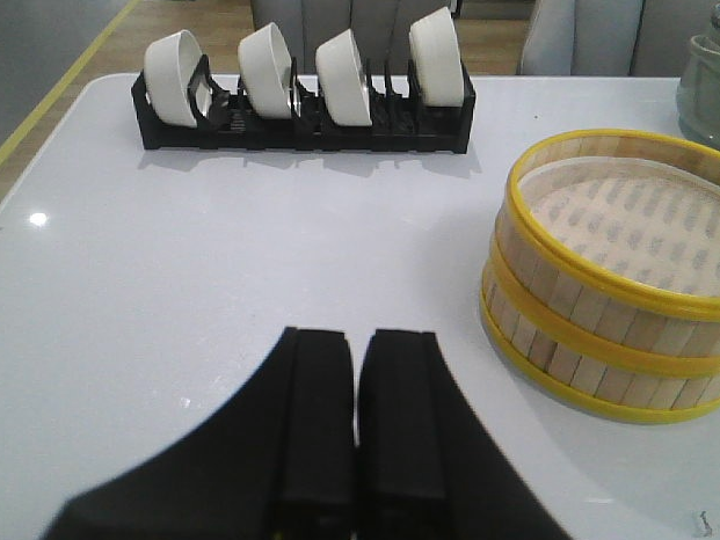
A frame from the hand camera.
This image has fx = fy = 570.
**Guess how far pixel [700, 68] is from the lens. A rough figure will do.**
70 centimetres

**Can you tell how far pixel [85, 459] is from the camera? A rough figure will do.**
40 centimetres

**Is pixel [167, 111] or pixel [157, 447] the nearer one?**
pixel [157, 447]

**How much distance separates the camera from pixel [492, 389]? A rough figure will do.**
45 centimetres

**From the camera's point of view, is pixel [128, 382] more than 30 centimetres away? Write 1 for yes and 0 for no.**
1

